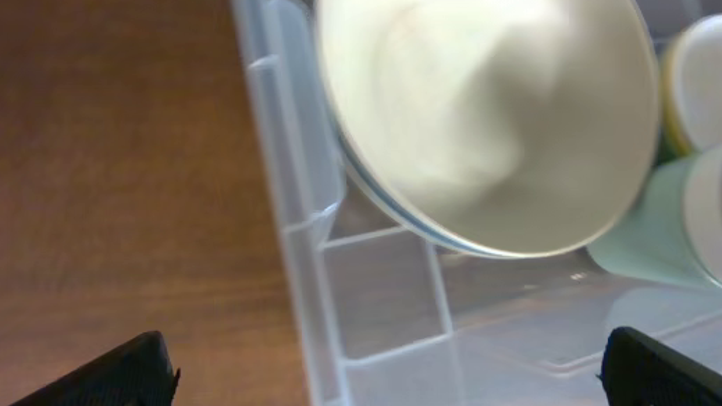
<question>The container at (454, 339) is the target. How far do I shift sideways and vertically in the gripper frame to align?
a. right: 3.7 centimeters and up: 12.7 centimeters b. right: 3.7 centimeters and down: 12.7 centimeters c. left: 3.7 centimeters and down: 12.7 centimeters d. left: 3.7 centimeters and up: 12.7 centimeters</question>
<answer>b.</answer>
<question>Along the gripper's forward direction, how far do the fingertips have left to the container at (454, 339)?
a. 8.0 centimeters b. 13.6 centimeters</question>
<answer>b.</answer>
